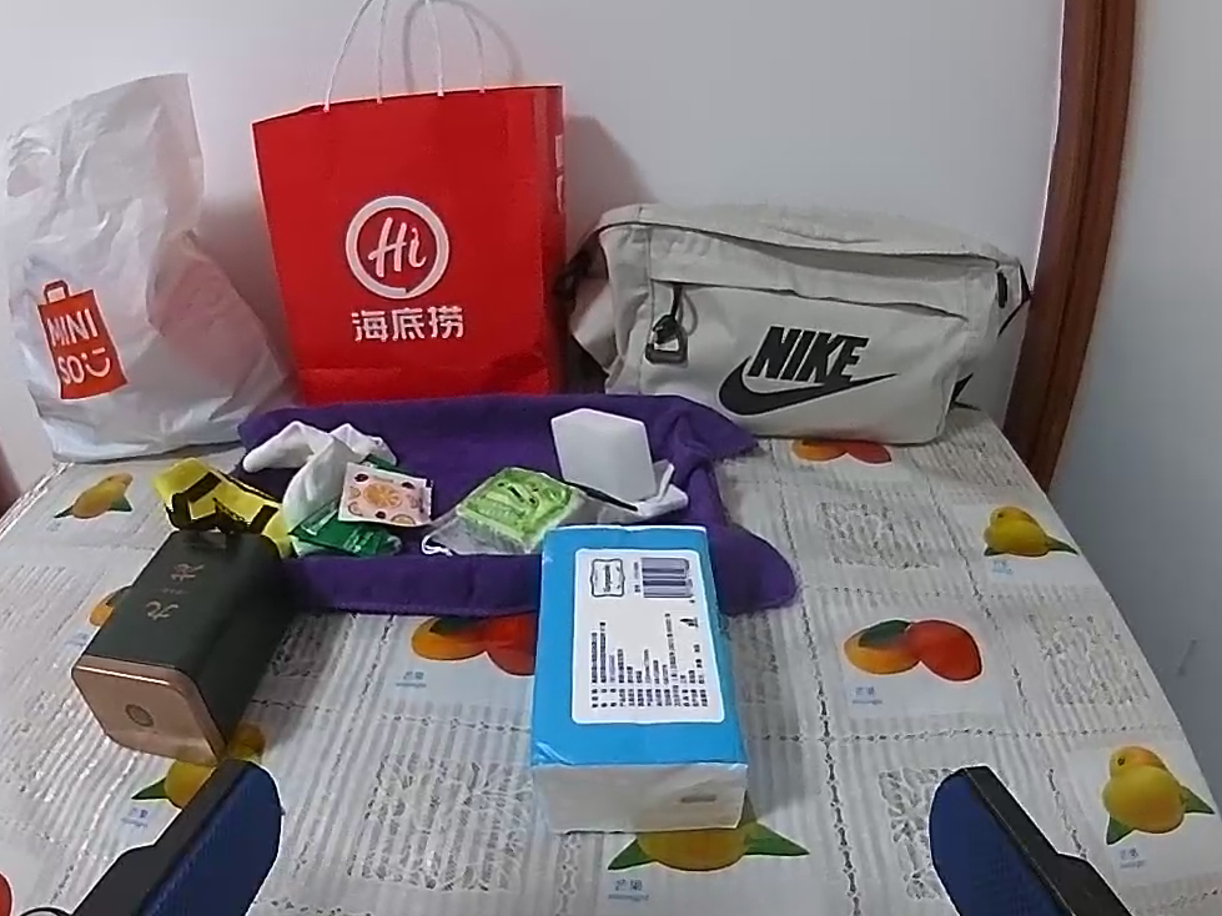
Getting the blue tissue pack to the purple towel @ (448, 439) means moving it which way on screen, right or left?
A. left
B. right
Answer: A
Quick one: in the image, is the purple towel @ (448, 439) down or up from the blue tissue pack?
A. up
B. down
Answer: A
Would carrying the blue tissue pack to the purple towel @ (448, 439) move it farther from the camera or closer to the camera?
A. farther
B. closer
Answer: A
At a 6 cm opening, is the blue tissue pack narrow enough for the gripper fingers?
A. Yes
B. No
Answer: B
